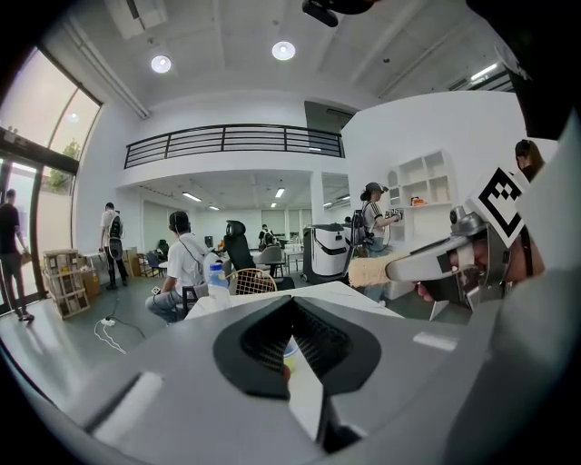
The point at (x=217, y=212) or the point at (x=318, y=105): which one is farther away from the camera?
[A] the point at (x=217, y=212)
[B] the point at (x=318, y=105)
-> [A]
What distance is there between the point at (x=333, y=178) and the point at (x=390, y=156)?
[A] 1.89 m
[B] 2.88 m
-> [A]
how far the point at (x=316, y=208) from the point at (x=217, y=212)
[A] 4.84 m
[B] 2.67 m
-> [A]
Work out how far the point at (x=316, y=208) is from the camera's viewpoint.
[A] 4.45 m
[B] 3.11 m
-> [B]
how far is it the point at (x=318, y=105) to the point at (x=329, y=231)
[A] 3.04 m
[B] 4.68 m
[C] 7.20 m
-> [B]
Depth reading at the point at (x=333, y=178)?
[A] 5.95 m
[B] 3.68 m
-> [B]
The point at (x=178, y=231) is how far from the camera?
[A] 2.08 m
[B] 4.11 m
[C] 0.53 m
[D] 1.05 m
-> [D]
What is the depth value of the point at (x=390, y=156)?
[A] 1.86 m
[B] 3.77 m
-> [A]
